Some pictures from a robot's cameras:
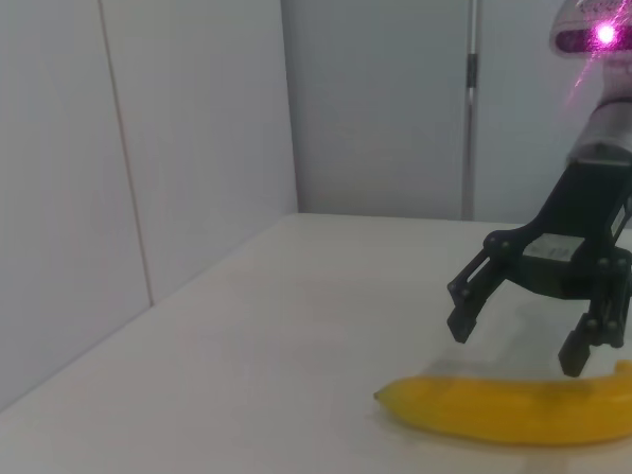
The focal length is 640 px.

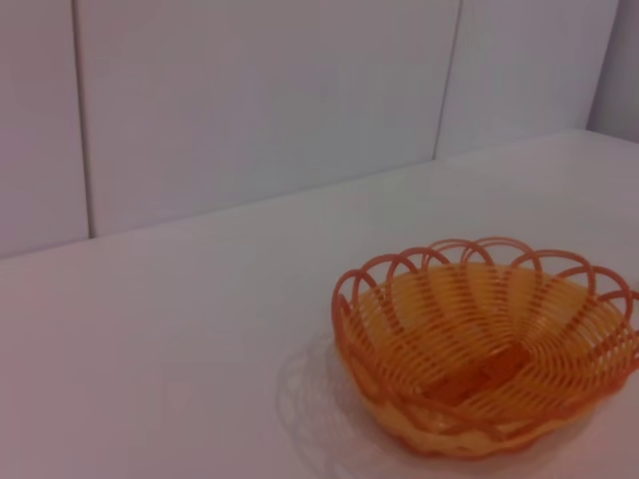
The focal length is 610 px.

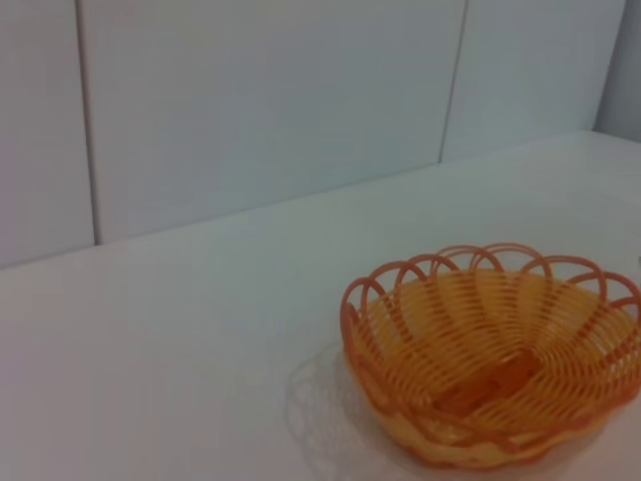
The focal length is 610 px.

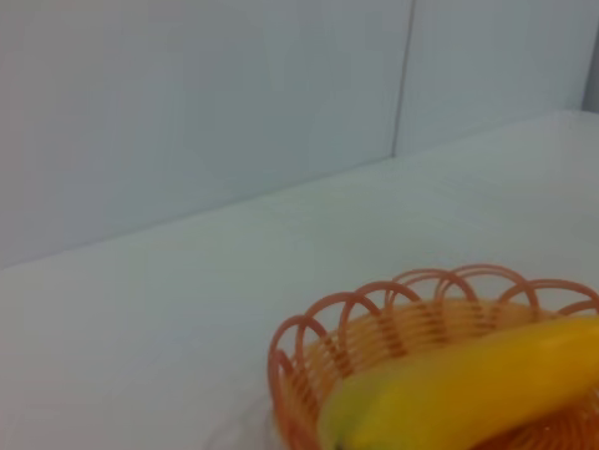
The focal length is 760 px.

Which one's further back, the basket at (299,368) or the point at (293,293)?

The point at (293,293).

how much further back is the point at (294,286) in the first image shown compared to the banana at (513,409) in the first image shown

About 25.8 cm.

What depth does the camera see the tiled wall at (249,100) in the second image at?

About 46.5 cm.

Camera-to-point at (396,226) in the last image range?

About 52.5 cm.

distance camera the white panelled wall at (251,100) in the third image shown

About 46.0 cm.

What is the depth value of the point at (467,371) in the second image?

About 31.5 cm.

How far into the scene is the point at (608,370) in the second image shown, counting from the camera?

About 29.5 cm.

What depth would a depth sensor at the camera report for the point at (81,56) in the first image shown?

About 51.7 cm.

